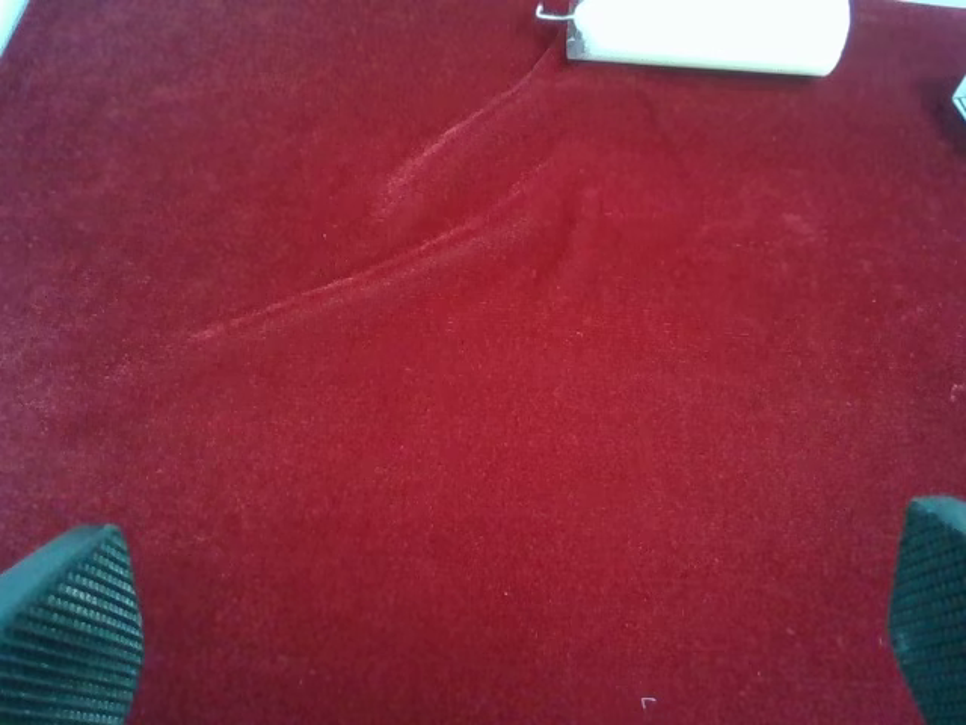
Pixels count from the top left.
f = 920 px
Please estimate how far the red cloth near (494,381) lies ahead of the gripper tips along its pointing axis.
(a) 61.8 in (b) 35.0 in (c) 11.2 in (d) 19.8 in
c

